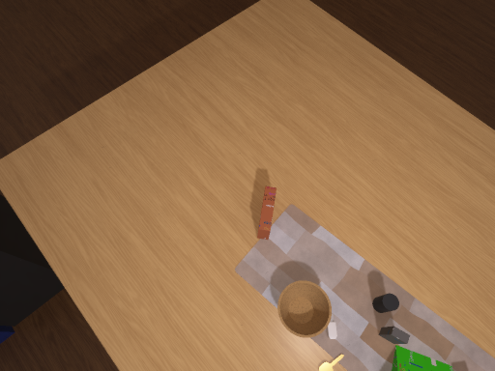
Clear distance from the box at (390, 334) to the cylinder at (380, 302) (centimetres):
2.7
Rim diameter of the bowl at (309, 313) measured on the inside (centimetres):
9.4
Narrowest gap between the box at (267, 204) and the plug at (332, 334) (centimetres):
19.2
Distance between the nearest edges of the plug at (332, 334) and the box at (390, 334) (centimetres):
8.5
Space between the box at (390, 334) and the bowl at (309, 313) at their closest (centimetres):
10.7
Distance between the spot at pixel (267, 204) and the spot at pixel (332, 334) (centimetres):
28.5
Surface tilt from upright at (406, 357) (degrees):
58
